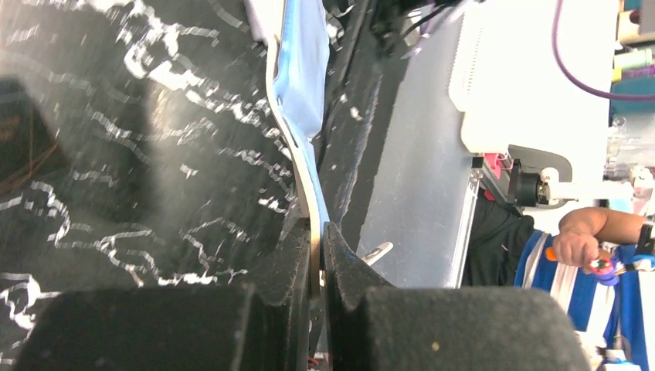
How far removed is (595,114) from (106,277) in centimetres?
262.3

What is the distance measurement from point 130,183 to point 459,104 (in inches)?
27.54

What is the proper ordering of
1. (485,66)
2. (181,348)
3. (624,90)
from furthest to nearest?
(624,90) → (485,66) → (181,348)

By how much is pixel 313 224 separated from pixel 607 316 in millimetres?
1045

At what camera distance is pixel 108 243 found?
26.3 cm

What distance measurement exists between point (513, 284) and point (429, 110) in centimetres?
62.9

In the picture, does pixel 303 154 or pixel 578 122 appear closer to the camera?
pixel 303 154

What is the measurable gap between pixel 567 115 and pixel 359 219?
7.353 ft

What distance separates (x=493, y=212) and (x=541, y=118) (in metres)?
1.540

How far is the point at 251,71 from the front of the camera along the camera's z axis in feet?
1.159

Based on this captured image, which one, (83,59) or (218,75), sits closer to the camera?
(83,59)

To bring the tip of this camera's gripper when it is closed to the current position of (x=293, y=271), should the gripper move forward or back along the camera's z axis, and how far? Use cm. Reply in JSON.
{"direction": "back", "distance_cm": 6.1}

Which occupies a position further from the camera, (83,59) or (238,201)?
(238,201)

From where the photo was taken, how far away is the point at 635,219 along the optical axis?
855 millimetres

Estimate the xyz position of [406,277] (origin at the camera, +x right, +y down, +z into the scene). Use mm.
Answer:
(160, 165, 625)

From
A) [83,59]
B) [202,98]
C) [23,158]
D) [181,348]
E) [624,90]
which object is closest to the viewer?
[181,348]

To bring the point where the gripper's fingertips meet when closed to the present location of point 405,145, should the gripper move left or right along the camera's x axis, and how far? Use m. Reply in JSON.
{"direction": "right", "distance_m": 0.151}

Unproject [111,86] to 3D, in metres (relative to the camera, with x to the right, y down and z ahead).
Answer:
(-0.165, -0.081, 0.260)

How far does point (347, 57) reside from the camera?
1.537 ft

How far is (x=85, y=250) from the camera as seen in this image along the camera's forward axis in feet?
0.827

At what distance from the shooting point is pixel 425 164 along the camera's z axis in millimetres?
657

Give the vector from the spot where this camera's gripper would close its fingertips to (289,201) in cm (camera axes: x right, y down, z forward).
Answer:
(-3.6, -0.3, 25.3)

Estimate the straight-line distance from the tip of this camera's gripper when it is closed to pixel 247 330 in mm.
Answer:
114

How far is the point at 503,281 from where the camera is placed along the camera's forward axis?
96.7 centimetres

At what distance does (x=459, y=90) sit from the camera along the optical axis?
2.389ft

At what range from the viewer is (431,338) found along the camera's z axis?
0.100 feet

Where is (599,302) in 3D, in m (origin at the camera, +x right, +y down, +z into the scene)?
(0.708, 0.289, 0.838)
